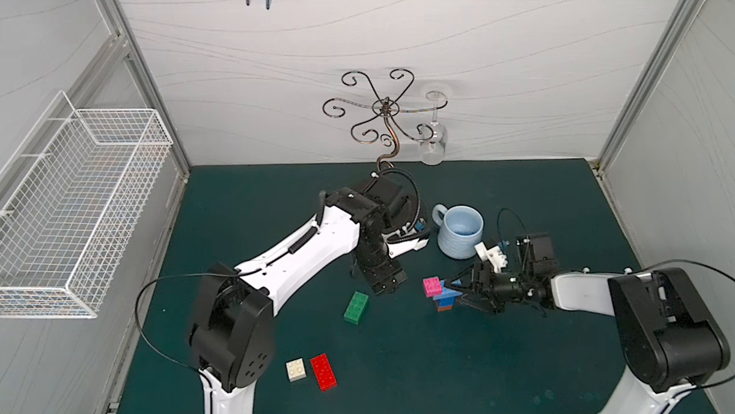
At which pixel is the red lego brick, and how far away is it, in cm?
(326, 377), 84.9 cm
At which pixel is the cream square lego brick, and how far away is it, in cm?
(296, 370), 85.8 cm
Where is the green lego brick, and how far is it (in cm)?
(354, 312), 94.2 cm
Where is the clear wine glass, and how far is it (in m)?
(433, 145), 1.015 m
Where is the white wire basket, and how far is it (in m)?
(50, 237), 0.694 m
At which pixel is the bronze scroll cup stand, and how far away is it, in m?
(387, 109), 0.904 m
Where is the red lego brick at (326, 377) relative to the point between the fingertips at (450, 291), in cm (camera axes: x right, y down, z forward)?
-25.3, 15.0, -8.2
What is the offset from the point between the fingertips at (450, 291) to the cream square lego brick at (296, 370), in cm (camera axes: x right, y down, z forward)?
-31.2, 14.0, -7.2
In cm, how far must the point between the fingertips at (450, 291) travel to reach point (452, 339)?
9.9
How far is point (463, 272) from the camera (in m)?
0.885
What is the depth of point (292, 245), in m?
0.561
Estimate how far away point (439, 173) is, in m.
1.042
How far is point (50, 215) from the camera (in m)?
0.712
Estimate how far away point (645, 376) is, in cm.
51.3
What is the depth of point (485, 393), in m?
0.849
